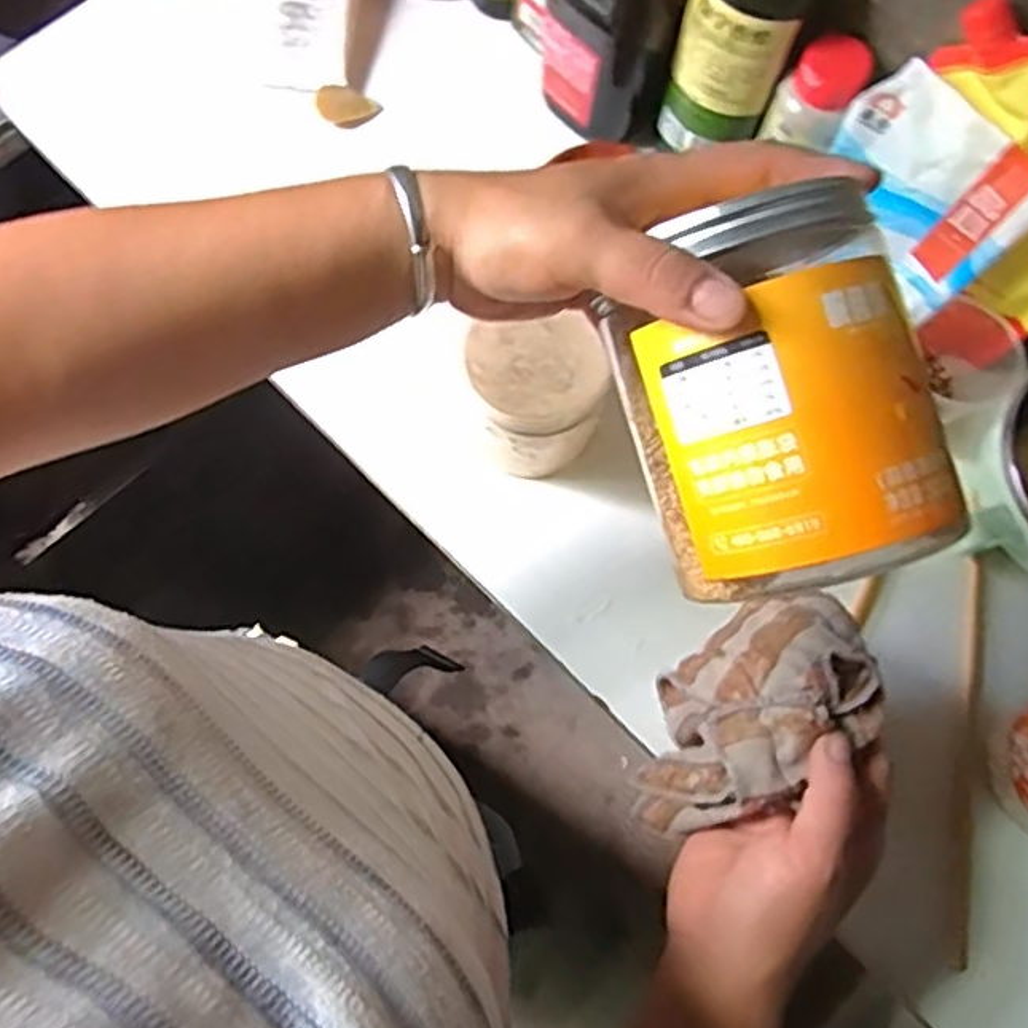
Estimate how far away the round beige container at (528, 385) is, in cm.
51.3
